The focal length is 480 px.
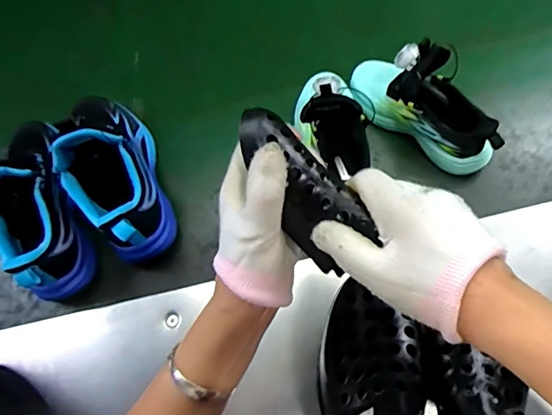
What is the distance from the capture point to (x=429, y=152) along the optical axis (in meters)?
0.55

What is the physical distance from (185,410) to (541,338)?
0.803 feet

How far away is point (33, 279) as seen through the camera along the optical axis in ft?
1.66

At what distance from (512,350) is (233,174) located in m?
0.20

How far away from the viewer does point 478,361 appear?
0.35 metres

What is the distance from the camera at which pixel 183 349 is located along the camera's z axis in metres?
0.36

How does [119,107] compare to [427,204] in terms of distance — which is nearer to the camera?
[427,204]

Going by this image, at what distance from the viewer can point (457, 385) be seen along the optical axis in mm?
347

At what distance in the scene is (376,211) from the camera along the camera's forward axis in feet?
0.94

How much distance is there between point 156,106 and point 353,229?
19.98 inches

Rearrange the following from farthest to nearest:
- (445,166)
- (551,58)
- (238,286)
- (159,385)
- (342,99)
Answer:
(551,58) > (445,166) > (342,99) > (159,385) > (238,286)

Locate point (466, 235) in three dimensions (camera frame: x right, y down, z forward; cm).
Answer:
(10.8, 1.6, 26.3)

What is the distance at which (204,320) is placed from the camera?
0.35 meters

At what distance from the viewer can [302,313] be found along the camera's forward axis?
1.994 feet

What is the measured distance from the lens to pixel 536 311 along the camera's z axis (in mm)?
250

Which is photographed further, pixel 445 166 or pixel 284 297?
pixel 445 166

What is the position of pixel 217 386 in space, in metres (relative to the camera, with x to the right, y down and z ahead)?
(-0.042, 0.129, 0.355)

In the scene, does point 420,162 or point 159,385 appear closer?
point 159,385

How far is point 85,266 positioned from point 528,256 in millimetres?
499

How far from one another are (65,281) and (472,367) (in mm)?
441

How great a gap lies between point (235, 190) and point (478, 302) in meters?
0.17

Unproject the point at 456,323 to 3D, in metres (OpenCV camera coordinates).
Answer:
(0.099, 0.063, 0.258)

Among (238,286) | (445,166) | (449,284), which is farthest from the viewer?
(445,166)
